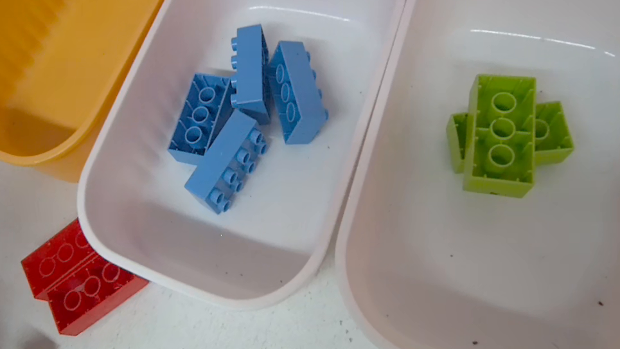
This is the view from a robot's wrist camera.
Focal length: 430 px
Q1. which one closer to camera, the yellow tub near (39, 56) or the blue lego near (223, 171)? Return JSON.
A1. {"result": "blue lego"}

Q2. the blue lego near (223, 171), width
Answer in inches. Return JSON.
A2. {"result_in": 1.3}

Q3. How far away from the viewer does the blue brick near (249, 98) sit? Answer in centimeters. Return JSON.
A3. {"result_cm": 30.5}

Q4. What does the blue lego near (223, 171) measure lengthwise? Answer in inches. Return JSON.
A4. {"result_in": 2.4}

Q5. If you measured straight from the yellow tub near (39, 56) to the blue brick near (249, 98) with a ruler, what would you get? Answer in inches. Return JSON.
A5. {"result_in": 9.2}

